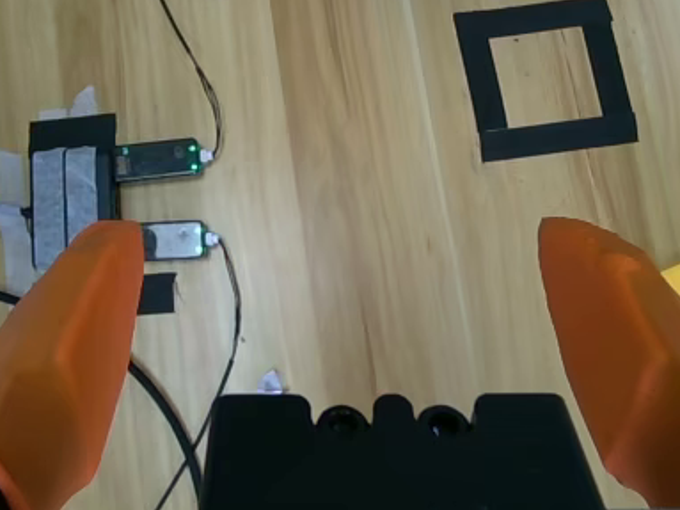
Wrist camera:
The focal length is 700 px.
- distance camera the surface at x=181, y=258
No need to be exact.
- about 42 cm
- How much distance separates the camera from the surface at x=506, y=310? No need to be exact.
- about 44 cm
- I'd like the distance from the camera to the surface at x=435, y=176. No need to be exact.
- about 44 cm
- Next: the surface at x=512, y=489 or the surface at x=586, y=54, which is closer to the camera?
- the surface at x=512, y=489
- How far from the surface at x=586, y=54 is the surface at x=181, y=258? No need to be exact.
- about 29 cm
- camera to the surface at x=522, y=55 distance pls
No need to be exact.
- about 45 cm
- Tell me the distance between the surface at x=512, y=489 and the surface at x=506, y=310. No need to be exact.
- about 37 cm
